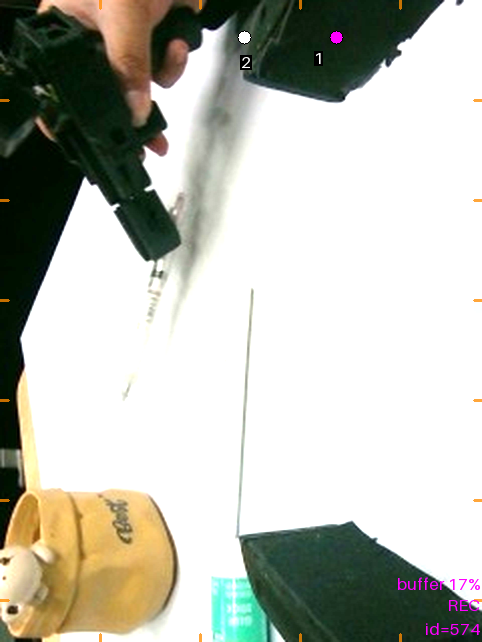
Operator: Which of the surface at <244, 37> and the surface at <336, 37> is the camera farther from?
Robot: The surface at <244, 37>
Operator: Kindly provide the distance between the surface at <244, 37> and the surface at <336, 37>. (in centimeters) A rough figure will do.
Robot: Roughly 31 centimeters
